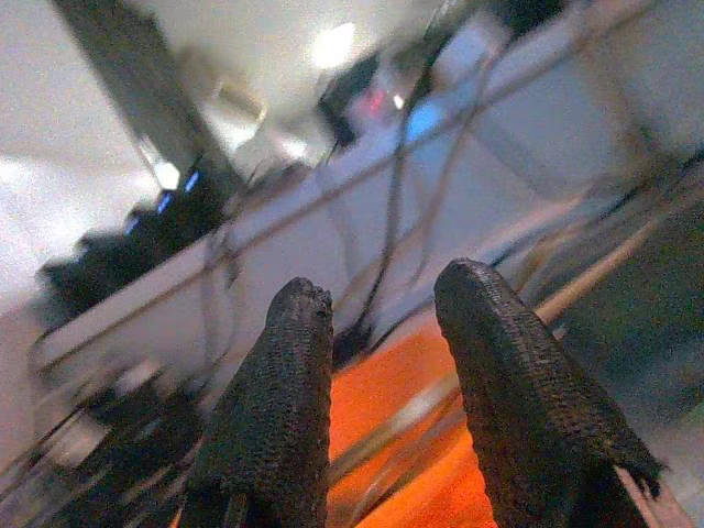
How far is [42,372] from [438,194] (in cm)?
65.1

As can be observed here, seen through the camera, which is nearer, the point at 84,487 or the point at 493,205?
the point at 84,487

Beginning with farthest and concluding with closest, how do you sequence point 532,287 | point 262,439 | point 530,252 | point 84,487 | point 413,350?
point 530,252 → point 532,287 → point 84,487 → point 413,350 → point 262,439

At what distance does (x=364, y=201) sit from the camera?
0.57 m

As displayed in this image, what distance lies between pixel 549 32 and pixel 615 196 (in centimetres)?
21.0

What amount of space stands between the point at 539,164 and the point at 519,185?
0.04 meters

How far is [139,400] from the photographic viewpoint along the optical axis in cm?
56.5

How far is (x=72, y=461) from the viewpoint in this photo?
0.51m

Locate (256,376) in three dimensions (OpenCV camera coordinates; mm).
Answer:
(-15, 17, 68)

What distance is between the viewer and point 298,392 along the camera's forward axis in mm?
67

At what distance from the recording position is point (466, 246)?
577mm

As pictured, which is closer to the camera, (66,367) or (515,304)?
(515,304)

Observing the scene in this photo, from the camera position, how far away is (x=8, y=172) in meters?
0.81

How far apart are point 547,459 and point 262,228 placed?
560 mm

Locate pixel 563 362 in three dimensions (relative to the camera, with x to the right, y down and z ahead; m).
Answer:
(0.031, 0.014, 0.066)

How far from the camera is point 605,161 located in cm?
54.4

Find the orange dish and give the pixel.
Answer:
[369, 394]

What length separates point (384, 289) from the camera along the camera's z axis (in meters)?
0.59
